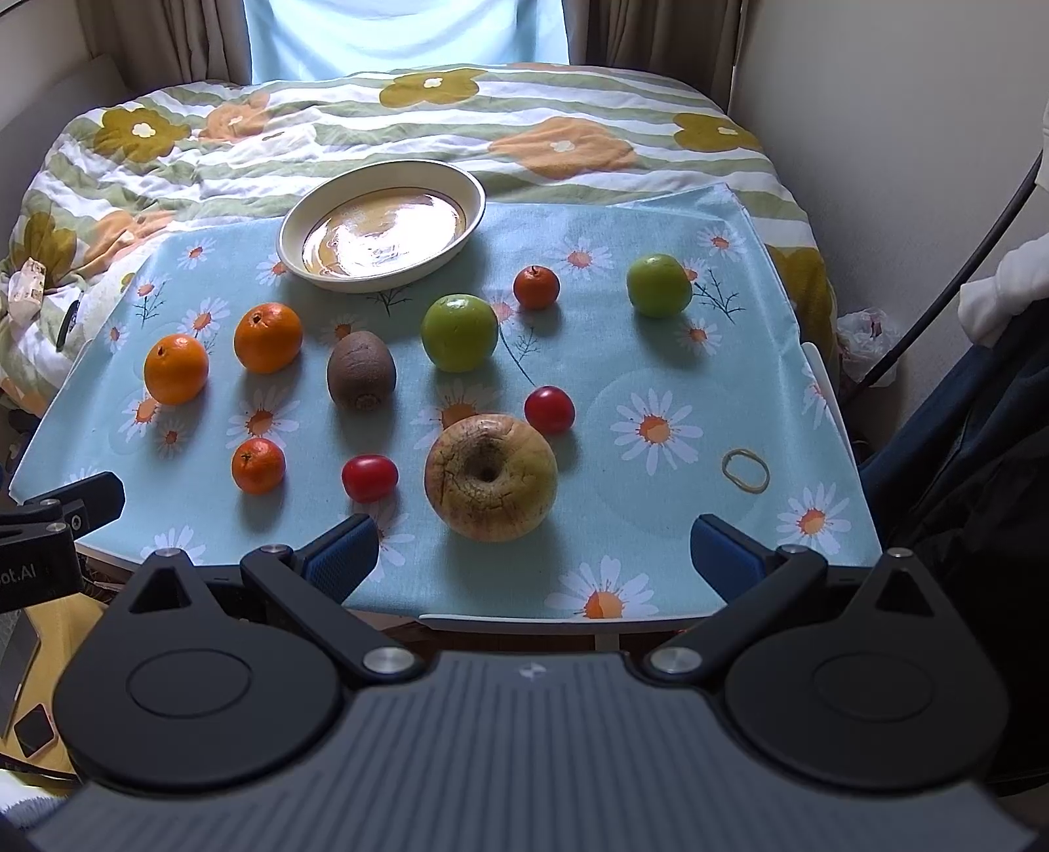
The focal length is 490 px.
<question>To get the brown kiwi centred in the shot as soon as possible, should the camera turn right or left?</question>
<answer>left</answer>
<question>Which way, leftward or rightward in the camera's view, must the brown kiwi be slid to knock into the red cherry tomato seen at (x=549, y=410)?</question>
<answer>rightward</answer>
